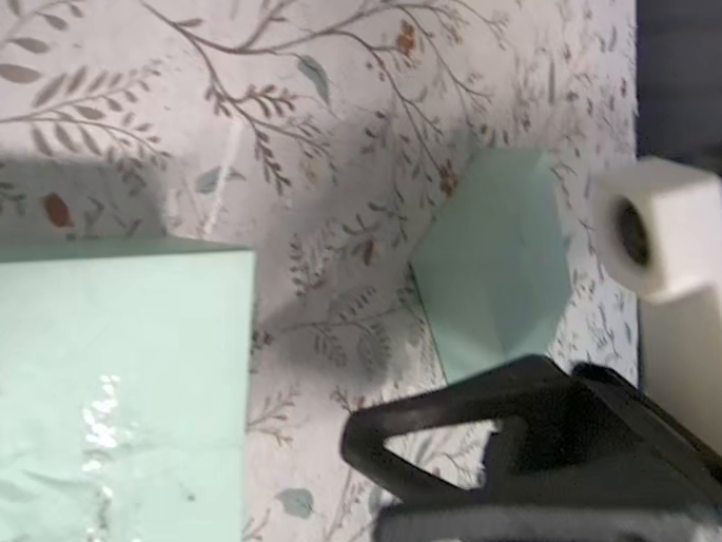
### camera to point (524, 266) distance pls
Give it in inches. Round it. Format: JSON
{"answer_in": 14}

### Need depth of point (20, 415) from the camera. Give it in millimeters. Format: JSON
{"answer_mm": 135}

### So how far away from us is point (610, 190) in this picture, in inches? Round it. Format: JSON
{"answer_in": 8}

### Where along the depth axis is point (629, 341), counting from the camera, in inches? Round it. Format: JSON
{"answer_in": 27}

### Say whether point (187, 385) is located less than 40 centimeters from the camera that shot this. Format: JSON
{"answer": true}

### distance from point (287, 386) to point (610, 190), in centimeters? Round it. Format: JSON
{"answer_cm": 13}

